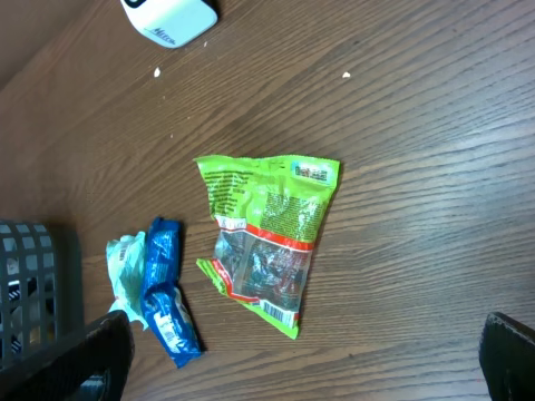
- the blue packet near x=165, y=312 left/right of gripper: left
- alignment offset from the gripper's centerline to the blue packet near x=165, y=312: left 17.3 centimetres; down 24.1 centimetres
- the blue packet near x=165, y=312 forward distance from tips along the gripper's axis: 27.3 centimetres
